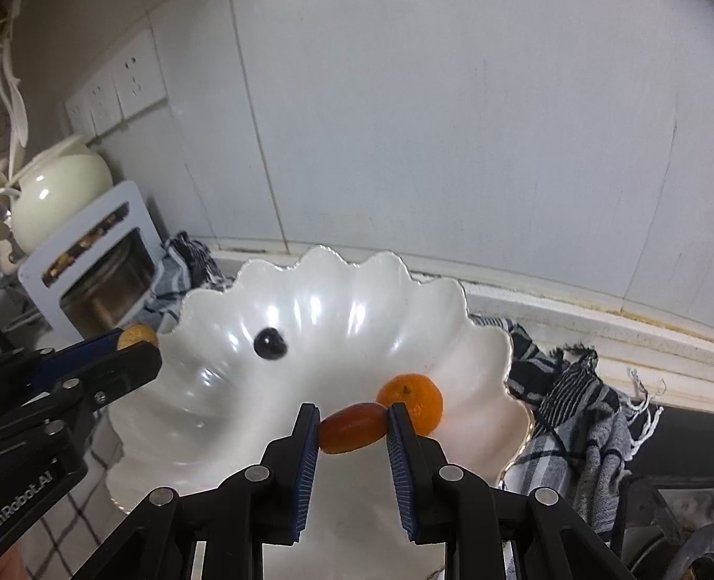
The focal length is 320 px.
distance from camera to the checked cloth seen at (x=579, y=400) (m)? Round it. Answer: ~0.18 m
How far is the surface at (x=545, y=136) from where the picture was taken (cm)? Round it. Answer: ~18 cm
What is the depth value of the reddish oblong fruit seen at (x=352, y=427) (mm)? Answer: ~108 mm
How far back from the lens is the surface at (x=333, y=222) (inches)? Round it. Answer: ~12 in
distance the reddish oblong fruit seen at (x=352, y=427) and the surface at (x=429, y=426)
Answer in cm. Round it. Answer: ~11 cm
